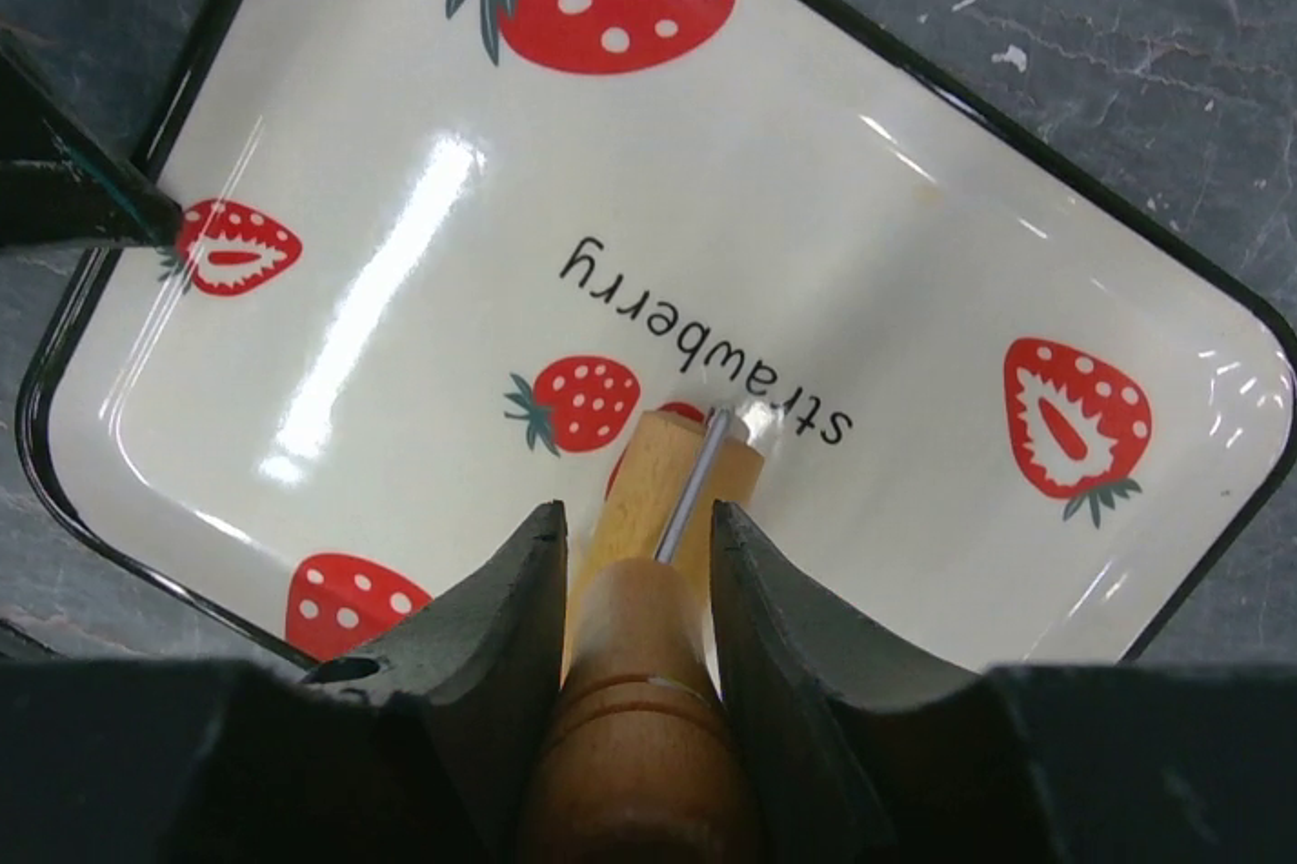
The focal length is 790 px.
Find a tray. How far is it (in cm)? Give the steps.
Pixel: (597, 208)
Edges: (58, 319), (1291, 335)
Apparent size = √((1291 - 58)² + (335 - 319)²) = 1233 px
Physical size ≈ 39.6 cm
Depth = focal length · physical size / apparent size = 790 · 39.6 / 1233 = 25.4 cm
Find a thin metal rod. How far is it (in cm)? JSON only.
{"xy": [719, 422], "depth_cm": 23.3}
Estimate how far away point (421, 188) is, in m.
0.238
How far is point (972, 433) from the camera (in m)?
0.256
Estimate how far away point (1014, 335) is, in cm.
25.0
